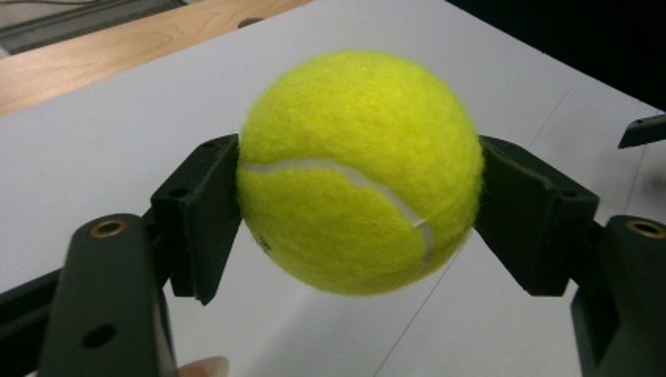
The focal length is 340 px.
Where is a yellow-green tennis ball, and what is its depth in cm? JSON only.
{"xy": [362, 161], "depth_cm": 7.8}
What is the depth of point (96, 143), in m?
0.240
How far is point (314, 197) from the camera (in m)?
0.081
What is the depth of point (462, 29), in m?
0.449
